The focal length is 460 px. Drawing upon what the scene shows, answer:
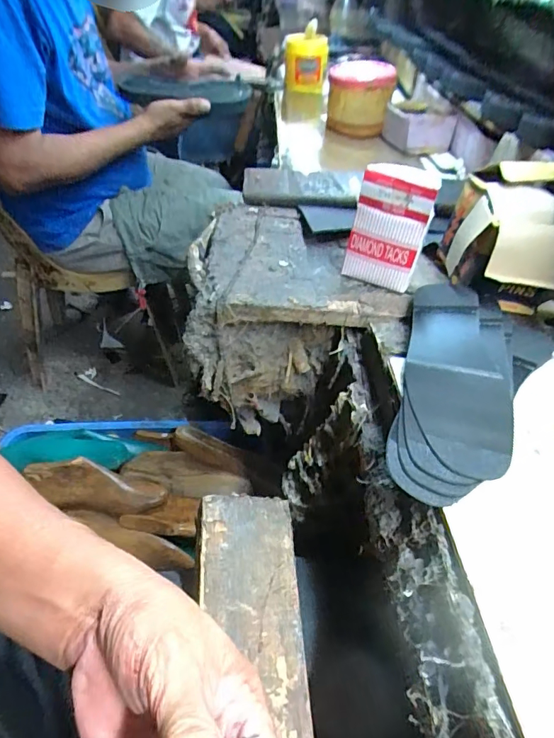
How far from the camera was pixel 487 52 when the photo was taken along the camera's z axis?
3.434 feet

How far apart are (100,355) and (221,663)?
1.26 meters

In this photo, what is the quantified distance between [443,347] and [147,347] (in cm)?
114.2

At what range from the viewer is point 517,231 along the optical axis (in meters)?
0.42

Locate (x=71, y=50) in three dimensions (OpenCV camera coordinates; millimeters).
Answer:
(-352, -545, 783)

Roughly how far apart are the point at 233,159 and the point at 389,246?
137.7 cm

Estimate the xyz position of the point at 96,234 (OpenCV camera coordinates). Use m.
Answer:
(-0.357, -0.267, 0.905)

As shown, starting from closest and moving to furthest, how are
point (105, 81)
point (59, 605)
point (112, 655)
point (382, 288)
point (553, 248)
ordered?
point (112, 655) < point (59, 605) < point (553, 248) < point (382, 288) < point (105, 81)

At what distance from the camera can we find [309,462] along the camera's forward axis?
1.625 ft

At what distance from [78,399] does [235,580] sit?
3.329 ft

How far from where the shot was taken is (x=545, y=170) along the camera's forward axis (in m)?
0.46

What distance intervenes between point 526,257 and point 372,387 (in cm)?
18.9

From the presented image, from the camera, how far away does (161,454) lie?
0.80 meters

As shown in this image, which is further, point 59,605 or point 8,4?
point 8,4

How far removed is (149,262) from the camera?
3.110ft

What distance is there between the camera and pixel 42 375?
126.8cm

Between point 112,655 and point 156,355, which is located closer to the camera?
point 112,655

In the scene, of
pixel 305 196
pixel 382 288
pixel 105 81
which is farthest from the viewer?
pixel 105 81

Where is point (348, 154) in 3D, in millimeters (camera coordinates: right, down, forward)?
(130, -391, 834)

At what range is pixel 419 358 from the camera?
0.40m

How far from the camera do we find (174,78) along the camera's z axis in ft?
2.83

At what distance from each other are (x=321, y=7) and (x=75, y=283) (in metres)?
1.81

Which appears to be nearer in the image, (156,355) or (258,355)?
(258,355)
